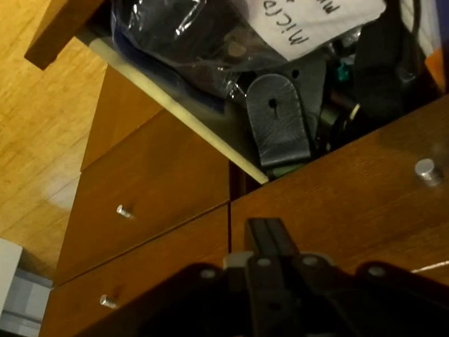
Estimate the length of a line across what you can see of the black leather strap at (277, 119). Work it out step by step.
Physical size: about 4.9 cm
Endpoints: (250, 127), (303, 112)
Size in the image = sqrt((303 - 250)^2 + (127 - 112)^2) = 55 px
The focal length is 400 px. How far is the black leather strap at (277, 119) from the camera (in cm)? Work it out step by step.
Distance from the camera = focal length * physical size / size in the image = 400 * 4.9 / 55 = 35.6 cm
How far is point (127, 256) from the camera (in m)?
0.49
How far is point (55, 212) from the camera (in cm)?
220.4
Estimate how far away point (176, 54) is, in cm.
29.1
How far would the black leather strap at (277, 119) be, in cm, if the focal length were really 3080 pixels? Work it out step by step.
Distance from the camera = focal length * physical size / size in the image = 3080 * 4.9 / 55 = 274.4 cm
